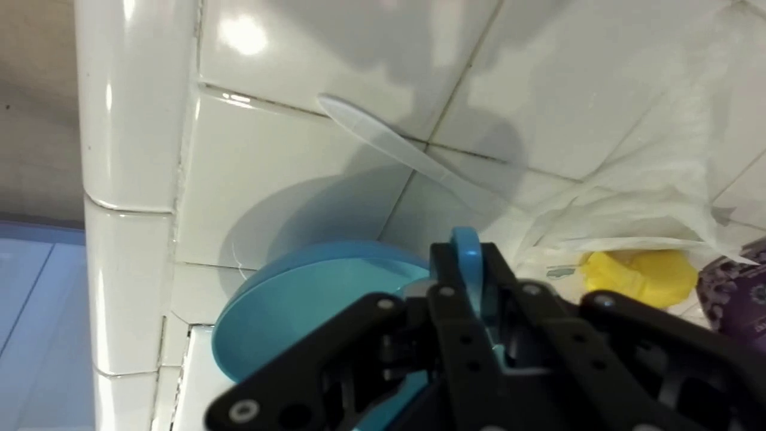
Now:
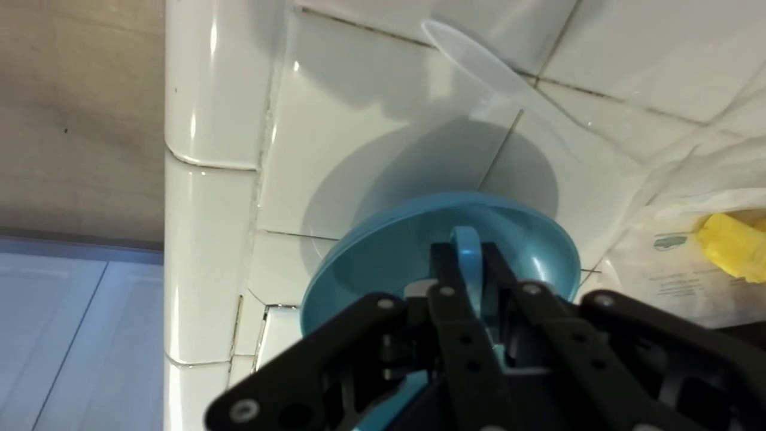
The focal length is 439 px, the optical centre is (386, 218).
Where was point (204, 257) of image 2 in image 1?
[126, 285]
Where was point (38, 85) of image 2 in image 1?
out of view
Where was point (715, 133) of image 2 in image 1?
[589, 188]
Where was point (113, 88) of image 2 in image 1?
[60, 66]
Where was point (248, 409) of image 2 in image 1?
on the gripper
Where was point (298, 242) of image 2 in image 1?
[216, 272]
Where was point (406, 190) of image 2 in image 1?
[315, 230]
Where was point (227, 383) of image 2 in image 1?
[156, 390]
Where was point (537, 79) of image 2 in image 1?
[427, 144]
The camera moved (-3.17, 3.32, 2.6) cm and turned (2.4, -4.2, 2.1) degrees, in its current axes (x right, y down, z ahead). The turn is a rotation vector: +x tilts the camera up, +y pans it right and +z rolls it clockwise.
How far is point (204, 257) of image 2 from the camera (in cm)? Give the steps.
Same point in image 1: (126, 285)
Lens distortion: small
With the camera's turn undone = (126, 285) rotated by (-2.4, 4.2, -2.1) degrees = (169, 310)
Disparity in y = 310 - 257 = 53 px
Pixels from centre = 310 - 218 = 92 px
Depth = (focal length · move down - pixels from centre · move ahead) / disparity = (439 · 3.32 - 92 · 2.6) / 53 = (1457.48 - 239.2) / 53 = 1218.28 / 53 = 23.0 cm
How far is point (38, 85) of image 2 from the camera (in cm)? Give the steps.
Same point in image 1: out of view, so can't triangulate
Depth ≈ 110.9 cm
